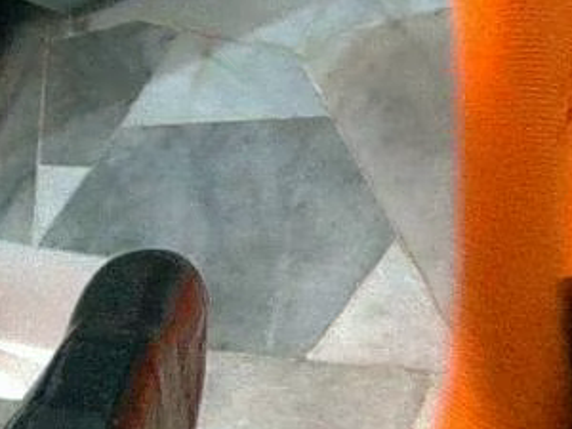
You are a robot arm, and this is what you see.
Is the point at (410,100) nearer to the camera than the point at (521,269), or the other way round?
the point at (521,269)
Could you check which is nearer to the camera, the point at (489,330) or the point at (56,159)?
the point at (489,330)
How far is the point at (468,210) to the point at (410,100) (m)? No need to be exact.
about 0.88 meters
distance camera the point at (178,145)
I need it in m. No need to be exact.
about 1.07 meters
